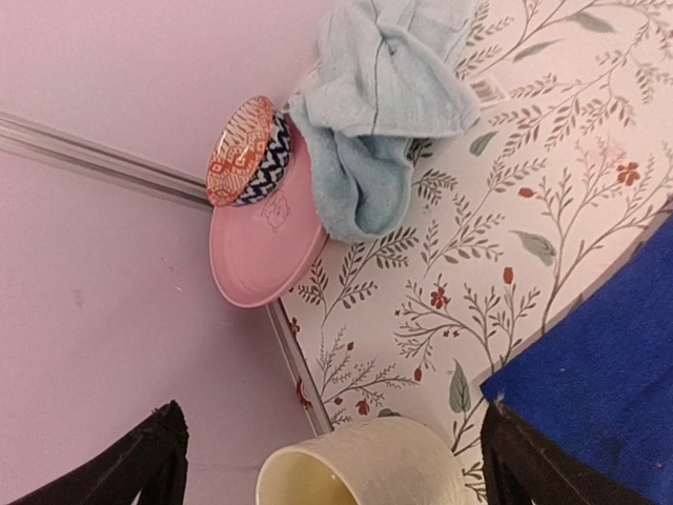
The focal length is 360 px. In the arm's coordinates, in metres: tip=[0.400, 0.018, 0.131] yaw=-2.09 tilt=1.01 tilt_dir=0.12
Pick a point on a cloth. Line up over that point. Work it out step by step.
Cloth: at (386, 89)
Going straight down, the gripper lands at: (489, 385)
Offset right in the image ~ -0.027 m
Offset up in the image ~ 0.187 m
Image right, in the arm's axes = (cos(yaw), sin(yaw)) = (cos(-2.09), sin(-2.09)) = (-0.496, -0.868)
Image up, in the arm's axes = (-sin(yaw), cos(yaw)) = (0.868, -0.496)
Move = offset right * image right + offset up * image up = -0.027 * (-0.496, -0.868) + 0.187 * (0.868, -0.496) = (0.176, -0.069) m
Target = tip + move = (0.400, 0.018) + (0.176, -0.069) = (0.576, -0.051) m
Length of the move = sqrt(0.176**2 + (-0.069)**2) = 0.189 m
Lined up to begin with (within 0.02 m)? 0.189 >= 0.02, so no
